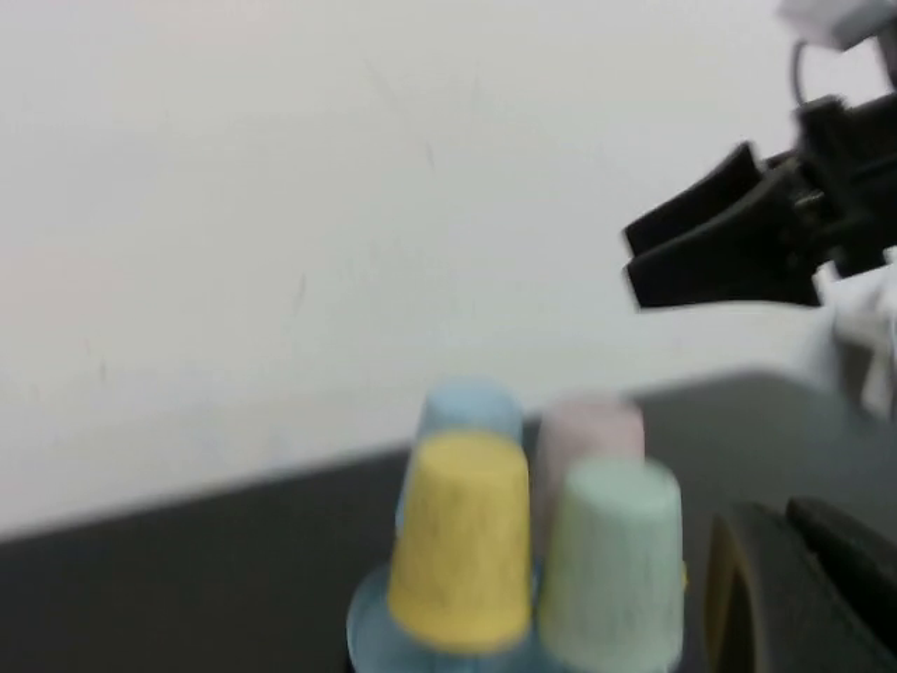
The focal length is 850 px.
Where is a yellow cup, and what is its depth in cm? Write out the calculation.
Location: (459, 578)
Endpoints: (397, 542), (529, 542)
Span in pixels = 529 - 397 = 132 px
Real span ≈ 6.1 cm
Distance from the camera = focal length · real span / span in pixels = 850 · 6.1 / 132 = 39.3 cm
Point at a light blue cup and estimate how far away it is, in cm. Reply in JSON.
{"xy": [459, 403], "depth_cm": 47.7}
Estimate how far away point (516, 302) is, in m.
0.778
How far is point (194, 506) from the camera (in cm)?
60.6
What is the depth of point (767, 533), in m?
0.102
